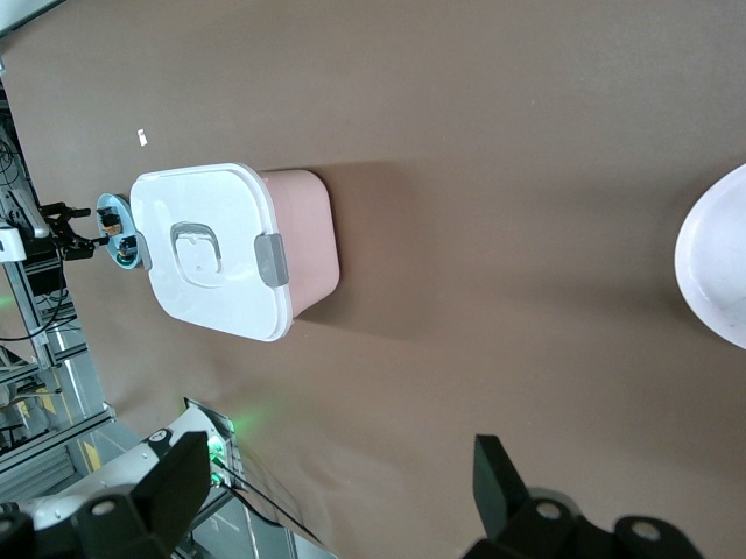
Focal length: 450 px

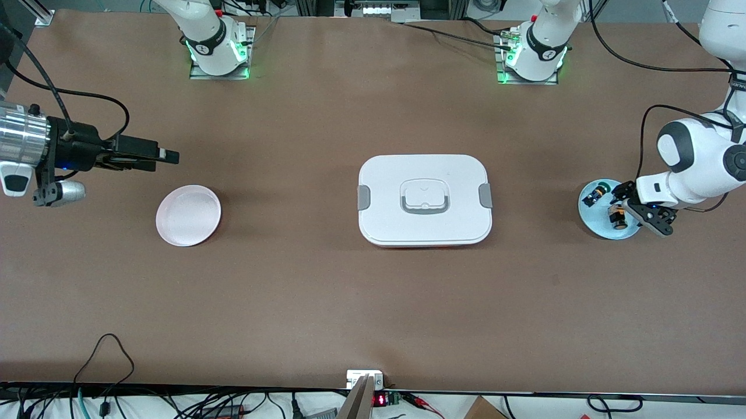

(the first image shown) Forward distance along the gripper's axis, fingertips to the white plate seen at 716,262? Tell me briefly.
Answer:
Approximately 24.9 centimetres.
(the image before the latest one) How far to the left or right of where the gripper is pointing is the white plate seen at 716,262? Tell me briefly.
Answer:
Estimate: 32.4 centimetres to the right.
